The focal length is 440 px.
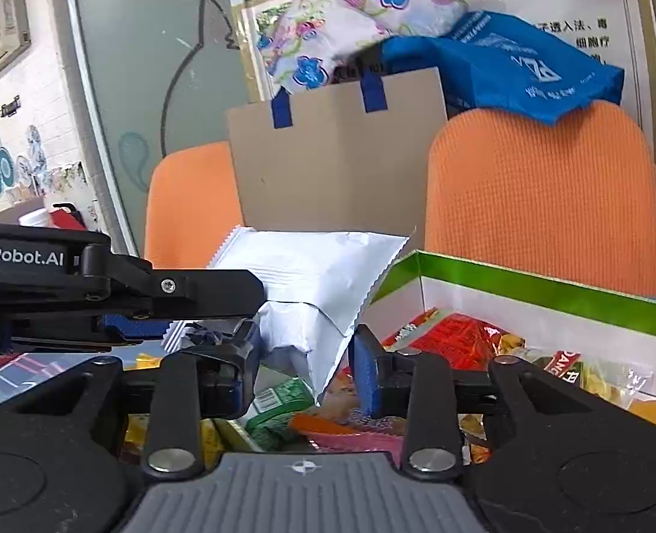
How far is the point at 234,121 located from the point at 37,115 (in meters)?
1.266

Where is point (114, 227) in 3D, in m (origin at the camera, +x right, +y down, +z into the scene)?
(-0.790, -0.134, 1.509)

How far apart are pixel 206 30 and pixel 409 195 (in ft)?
2.436

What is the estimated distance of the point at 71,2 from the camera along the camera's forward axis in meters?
1.133

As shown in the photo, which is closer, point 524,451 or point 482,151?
point 524,451

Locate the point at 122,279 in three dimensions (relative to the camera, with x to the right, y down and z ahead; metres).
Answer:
(-0.061, 0.005, 0.123)

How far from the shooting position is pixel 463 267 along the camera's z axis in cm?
31.7

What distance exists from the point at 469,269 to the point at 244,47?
87.3 cm

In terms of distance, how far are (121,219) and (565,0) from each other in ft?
4.878

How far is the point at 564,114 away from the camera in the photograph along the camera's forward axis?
51.8 centimetres

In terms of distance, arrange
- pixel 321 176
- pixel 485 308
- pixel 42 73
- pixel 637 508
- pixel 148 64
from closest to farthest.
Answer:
pixel 637 508
pixel 485 308
pixel 321 176
pixel 148 64
pixel 42 73

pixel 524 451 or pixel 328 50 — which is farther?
pixel 328 50

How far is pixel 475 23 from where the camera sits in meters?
0.702

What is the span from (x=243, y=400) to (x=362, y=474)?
0.150ft

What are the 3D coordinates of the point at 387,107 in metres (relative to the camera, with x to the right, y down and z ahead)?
(0.100, -0.259, 0.692)

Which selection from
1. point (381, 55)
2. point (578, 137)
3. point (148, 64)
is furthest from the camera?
point (148, 64)

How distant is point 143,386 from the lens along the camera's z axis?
8.4 cm

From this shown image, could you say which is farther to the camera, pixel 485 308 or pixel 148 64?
pixel 148 64

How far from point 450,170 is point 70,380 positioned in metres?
0.578

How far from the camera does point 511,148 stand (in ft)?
1.810

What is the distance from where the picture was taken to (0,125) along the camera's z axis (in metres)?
1.624

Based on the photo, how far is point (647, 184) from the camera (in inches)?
18.51

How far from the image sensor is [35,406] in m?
0.067
